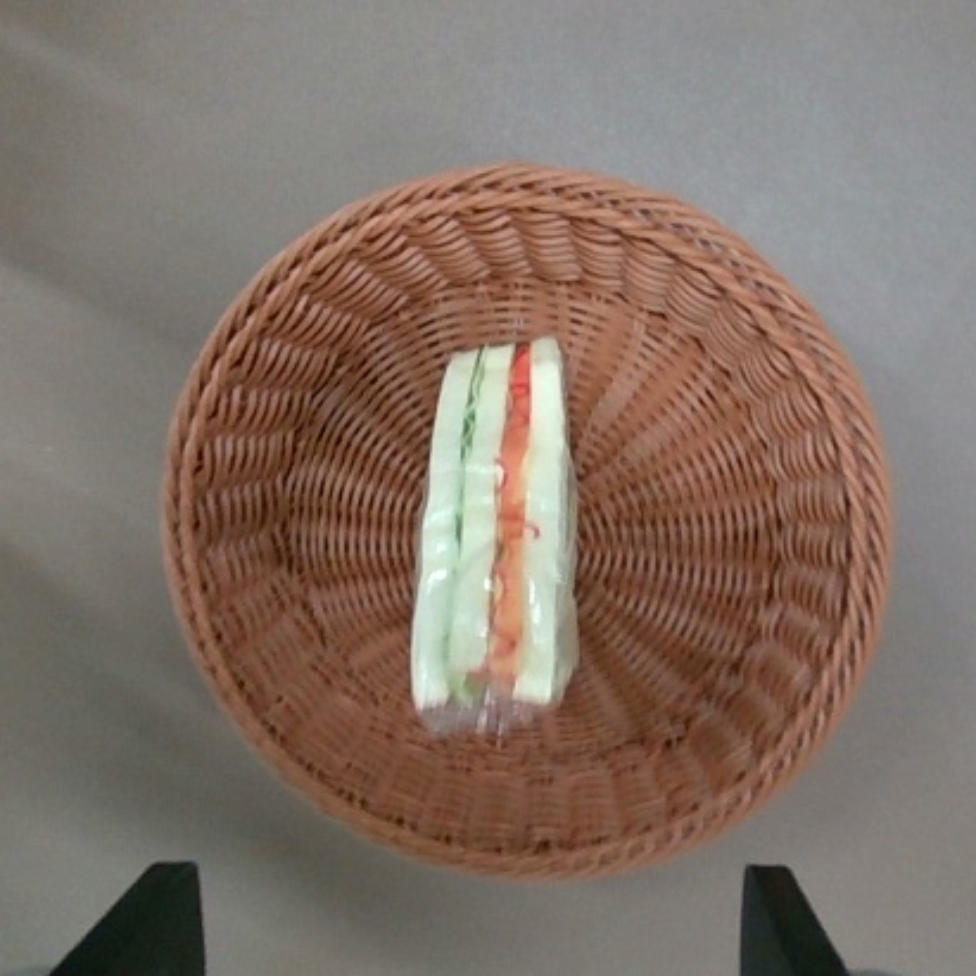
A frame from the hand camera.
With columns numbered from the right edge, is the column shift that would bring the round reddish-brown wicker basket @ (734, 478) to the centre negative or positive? Positive.
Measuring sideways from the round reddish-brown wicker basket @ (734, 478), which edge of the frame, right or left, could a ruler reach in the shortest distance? Right.
